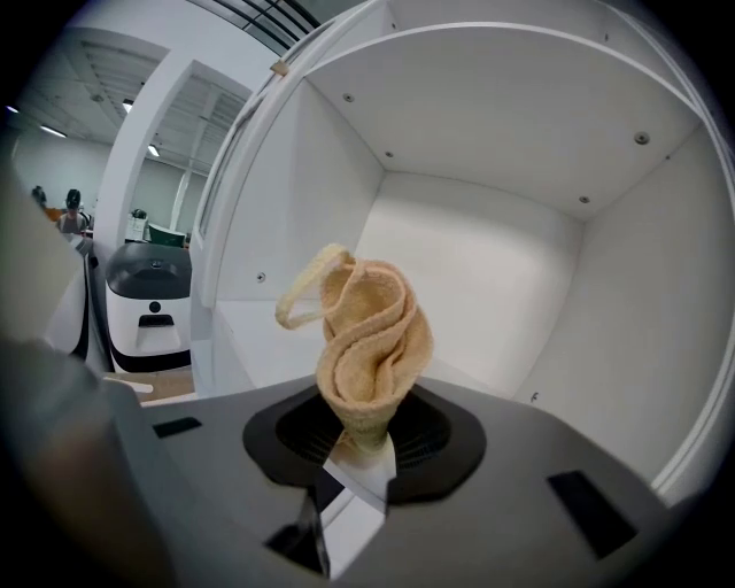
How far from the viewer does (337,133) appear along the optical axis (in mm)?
206

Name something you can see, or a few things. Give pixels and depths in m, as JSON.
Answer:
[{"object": "shelf board", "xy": [258, 340], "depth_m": 0.159}, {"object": "cloth", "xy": [369, 345], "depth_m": 0.080}]

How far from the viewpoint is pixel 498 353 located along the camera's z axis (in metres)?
0.224

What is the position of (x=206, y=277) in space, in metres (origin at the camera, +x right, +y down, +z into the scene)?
(-0.196, -0.015, 0.167)

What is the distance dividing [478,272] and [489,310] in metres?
0.062

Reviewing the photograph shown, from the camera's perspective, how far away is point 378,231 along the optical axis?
339 millimetres

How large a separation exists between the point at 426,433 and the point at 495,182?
32.6 cm

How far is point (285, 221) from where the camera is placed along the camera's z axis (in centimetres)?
21.7

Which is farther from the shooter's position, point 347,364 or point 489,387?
point 489,387

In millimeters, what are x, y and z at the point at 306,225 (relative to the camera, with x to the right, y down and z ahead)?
(-93, -97, 247)

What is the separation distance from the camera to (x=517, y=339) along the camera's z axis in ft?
0.693

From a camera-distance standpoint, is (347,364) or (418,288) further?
(418,288)

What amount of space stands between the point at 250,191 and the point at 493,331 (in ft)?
1.256

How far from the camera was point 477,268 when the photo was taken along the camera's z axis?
0.248 m

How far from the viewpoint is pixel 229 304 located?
18.7cm

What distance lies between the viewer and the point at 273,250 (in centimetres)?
22.3

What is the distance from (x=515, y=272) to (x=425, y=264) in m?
0.146

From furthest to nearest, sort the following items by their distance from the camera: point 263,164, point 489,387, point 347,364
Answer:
1. point 489,387
2. point 263,164
3. point 347,364
